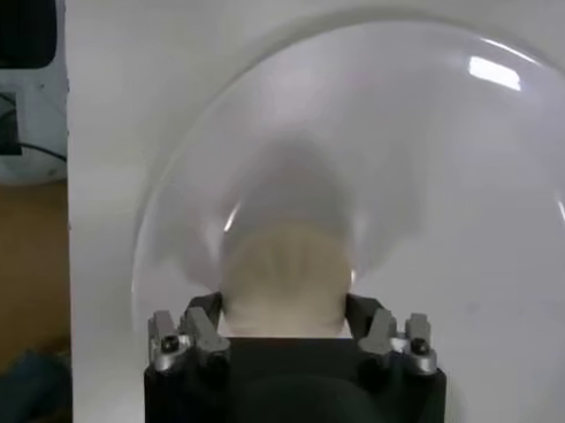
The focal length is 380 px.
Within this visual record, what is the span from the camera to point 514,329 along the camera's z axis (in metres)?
0.26

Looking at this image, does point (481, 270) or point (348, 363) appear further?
point (481, 270)

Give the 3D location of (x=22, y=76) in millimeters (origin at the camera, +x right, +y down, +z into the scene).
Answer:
(-511, -266, 723)

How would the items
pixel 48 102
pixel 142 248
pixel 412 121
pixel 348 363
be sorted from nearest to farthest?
pixel 348 363 < pixel 142 248 < pixel 412 121 < pixel 48 102

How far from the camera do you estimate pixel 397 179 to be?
9.86 inches

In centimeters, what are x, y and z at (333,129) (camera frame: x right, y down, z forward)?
(3.2, -5.2, 24.4)

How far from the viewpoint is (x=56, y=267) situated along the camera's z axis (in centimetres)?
100.2

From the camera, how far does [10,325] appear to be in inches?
39.34

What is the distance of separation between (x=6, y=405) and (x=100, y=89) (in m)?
0.81

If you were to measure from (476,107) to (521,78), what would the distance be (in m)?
0.03

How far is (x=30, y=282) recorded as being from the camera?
39.36 inches

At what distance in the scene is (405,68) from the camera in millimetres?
238

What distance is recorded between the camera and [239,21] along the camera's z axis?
0.808 feet

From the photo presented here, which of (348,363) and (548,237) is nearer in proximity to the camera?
(348,363)

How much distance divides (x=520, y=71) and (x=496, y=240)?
0.10m

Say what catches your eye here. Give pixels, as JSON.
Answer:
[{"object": "baozi", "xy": [283, 282]}]

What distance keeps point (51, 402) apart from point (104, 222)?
0.82m

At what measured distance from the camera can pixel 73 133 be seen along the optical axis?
24.2 centimetres
